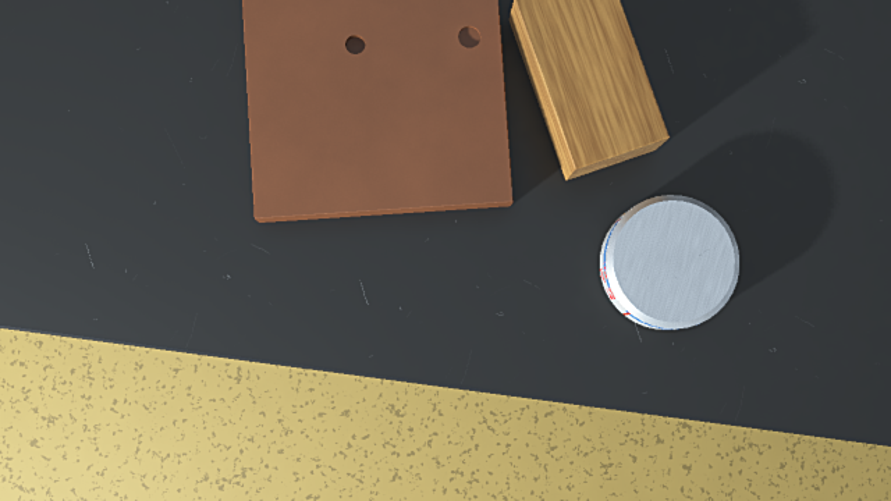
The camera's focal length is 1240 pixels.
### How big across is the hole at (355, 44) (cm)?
1.3 centimeters

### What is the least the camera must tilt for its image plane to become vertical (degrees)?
85 degrees

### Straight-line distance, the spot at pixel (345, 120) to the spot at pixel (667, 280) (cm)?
22.8 centimeters

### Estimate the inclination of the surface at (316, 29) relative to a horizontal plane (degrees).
0 degrees

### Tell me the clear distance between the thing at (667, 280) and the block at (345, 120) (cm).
6.5 centimeters

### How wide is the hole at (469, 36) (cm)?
1.4 centimeters

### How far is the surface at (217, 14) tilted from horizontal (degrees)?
0 degrees

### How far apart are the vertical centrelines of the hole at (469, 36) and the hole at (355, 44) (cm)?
7.4 centimeters

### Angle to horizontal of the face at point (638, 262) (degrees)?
0 degrees

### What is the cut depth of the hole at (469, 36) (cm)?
0.4 centimeters

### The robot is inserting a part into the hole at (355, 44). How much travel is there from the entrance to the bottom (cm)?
0.7 centimeters

